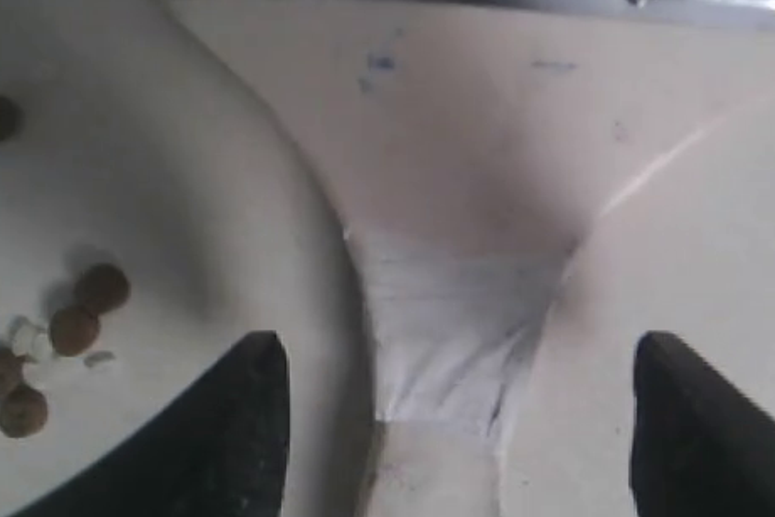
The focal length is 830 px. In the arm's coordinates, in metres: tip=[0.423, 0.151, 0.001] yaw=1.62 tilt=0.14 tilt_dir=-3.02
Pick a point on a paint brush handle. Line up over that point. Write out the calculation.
Paint brush handle: pixel (432, 511)
Where the gripper would land: (453, 341)
Offset right in the picture ~ -0.002 m
Offset up in the picture ~ -0.029 m
Picture right, in the arm's axes = (cos(yaw), sin(yaw)) = (cos(1.62), sin(1.62)) = (-0.049, 0.999)
Picture up, in the arm's axes = (-sin(yaw), cos(yaw)) = (-0.999, -0.049)
Move = offset right * picture right + offset up * picture up = -0.002 * (-0.049, 0.999) + (-0.029) * (-0.999, -0.049) = (0.029, -0.001) m
Goal = tip + move = (0.423, 0.151) + (0.029, -0.001) = (0.452, 0.150) m
Length of the move = sqrt(0.029**2 + (-0.001)**2) = 0.029 m
Lined up already (within 0.02 m)? 0.029 >= 0.02, so no
